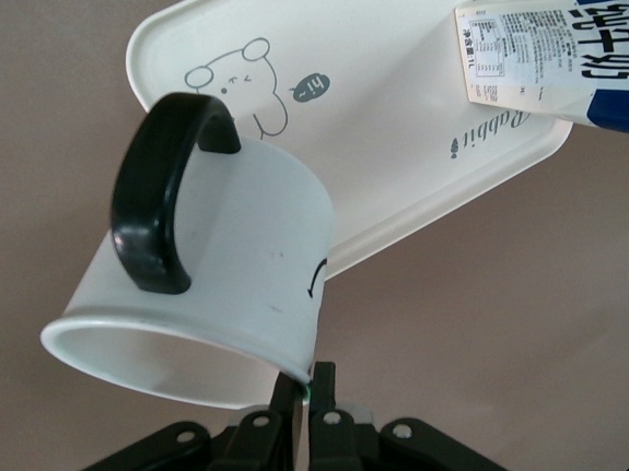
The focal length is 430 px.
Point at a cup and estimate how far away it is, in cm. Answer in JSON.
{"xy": [194, 304], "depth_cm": 11.7}
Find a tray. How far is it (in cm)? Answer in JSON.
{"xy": [329, 57], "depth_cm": 29.0}
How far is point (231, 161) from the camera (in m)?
0.142
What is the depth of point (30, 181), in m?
0.265
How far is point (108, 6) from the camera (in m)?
0.244
